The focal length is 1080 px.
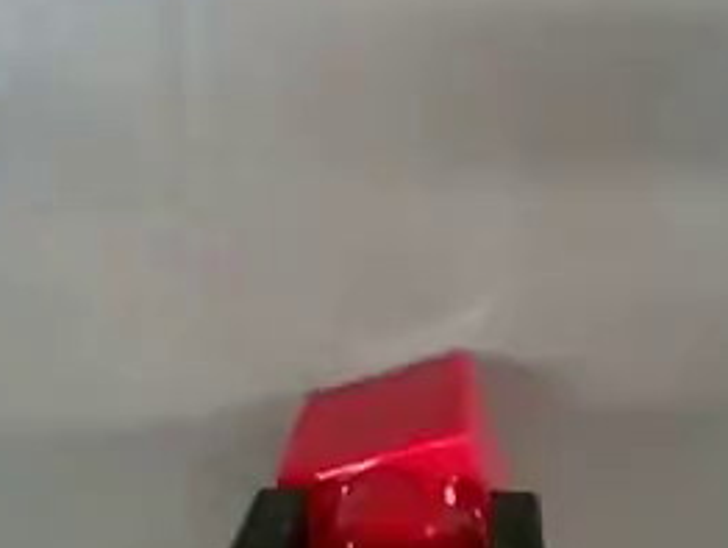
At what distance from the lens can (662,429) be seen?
195 mm

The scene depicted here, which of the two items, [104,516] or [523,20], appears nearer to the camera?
[523,20]

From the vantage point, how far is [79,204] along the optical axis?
193mm

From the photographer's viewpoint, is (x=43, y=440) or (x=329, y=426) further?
(x=43, y=440)

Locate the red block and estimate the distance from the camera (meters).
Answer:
[387,524], 0.150 meters

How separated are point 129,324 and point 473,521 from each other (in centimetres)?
7.6

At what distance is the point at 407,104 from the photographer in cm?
18.6

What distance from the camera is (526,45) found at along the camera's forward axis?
182 mm

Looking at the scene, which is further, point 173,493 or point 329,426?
point 173,493

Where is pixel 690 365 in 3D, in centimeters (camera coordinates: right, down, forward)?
(5.9, 1.7, 19.2)

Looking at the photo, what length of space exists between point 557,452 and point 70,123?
104 millimetres

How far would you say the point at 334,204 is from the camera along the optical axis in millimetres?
190

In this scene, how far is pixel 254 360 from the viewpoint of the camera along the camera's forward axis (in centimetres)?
19.7

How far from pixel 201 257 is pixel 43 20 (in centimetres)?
4.9

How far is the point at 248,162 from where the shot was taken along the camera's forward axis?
190 mm

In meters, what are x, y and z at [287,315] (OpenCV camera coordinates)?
(-0.013, 0.007, 0.195)

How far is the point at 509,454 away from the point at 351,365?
33 millimetres

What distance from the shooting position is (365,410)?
18.6 cm
